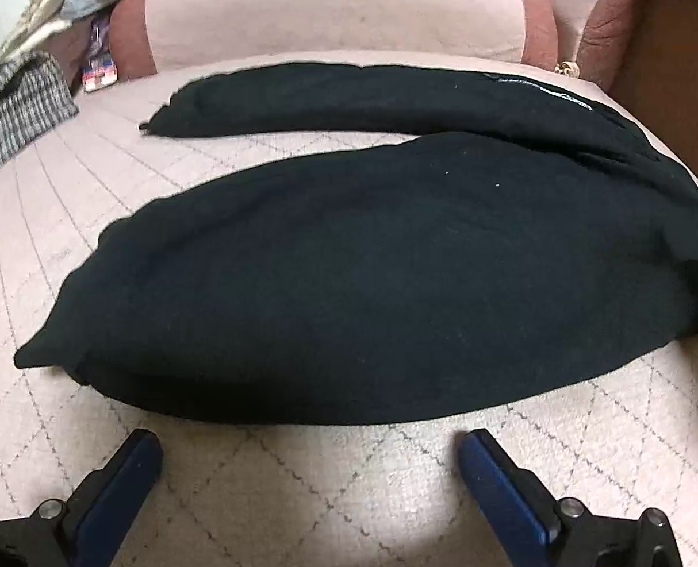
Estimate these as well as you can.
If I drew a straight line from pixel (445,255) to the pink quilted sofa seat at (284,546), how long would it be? 12.9cm
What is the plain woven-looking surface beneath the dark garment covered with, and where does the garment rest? The dark garment rests on a pale pinkish cushioned surface with a stitched diamond pattern.
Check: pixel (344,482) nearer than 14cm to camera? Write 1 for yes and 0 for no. 1
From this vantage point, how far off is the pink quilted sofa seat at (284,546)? 8.2cm
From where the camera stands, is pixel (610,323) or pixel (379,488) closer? pixel (379,488)
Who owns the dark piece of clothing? The photo can't tell.
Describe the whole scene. A dark, folded or bunched piece of fabric is spread over a pale pink quilted seat, with a padded backrest behind it. Some other cloth, including a black-and-white patterned piece, is at the upper left. Two gripper fingers with blue pads reach in from the bottom of the view.
